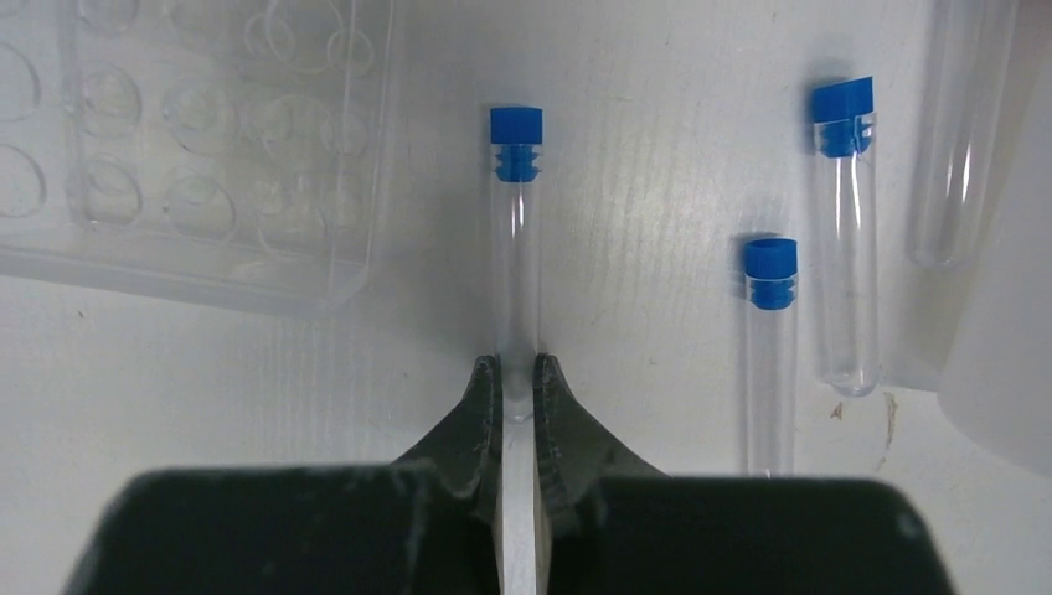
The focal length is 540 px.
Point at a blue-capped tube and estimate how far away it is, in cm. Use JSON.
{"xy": [841, 102], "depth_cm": 12.5}
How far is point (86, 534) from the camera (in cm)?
16.7
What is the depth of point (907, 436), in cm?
16.0
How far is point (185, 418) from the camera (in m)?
0.156
